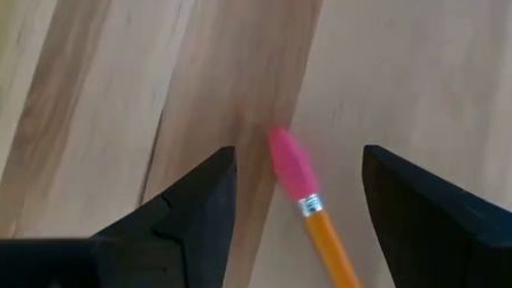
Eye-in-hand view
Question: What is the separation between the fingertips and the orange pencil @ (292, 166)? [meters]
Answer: 0.019 meters

